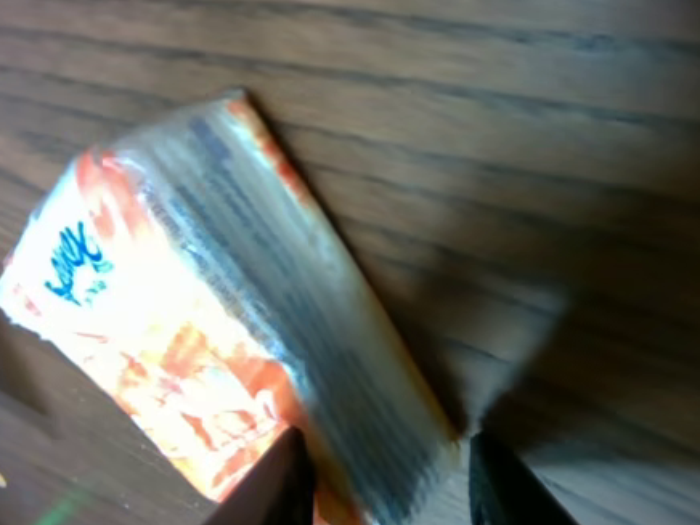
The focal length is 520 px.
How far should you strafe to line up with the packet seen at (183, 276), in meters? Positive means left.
0.03
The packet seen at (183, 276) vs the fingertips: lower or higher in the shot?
higher
